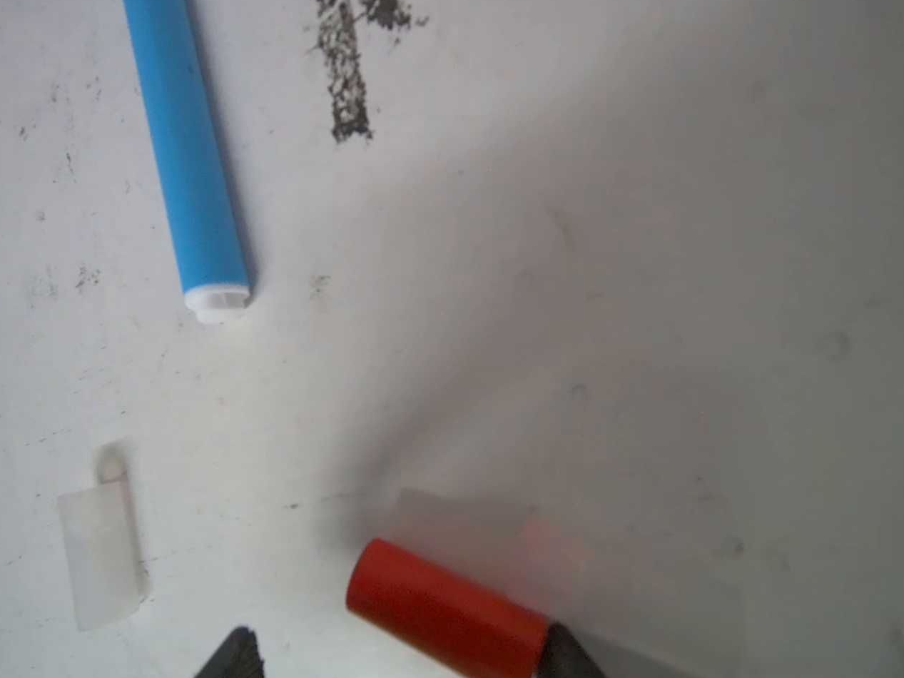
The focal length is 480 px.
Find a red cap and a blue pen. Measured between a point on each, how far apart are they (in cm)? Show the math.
Red cap: at (432, 607), depth ≈ 9.7 cm
Blue pen: at (208, 250), depth ≈ 11.3 cm
Offset across the image ≈ 8.8 cm
Depth offset = 11.3 - 9.7 = 1.6 cm
Total distance = √(offset across the image² + depth offset²) = √(8.8² + 1.6²) = 8.9 cm
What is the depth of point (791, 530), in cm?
8.2
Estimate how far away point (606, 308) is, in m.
0.092
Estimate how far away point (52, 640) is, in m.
0.157
